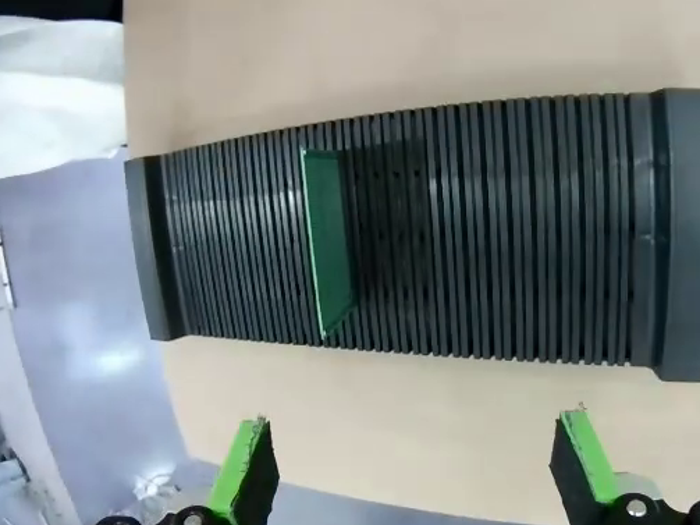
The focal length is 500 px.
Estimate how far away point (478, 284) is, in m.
0.347
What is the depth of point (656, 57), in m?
0.286
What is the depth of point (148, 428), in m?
1.894
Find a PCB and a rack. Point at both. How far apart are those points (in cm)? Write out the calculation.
PCB: pixel (327, 240), depth ≈ 33.9 cm
Rack: pixel (529, 223), depth ≈ 32.2 cm
Difference across the image ≈ 13.5 cm
Depth difference = 33.9 - 32.2 = 1.7 cm
Straight-line distance = √(difference across the image² + depth difference²) = √(13.5² + 1.7²) = 13.6 cm
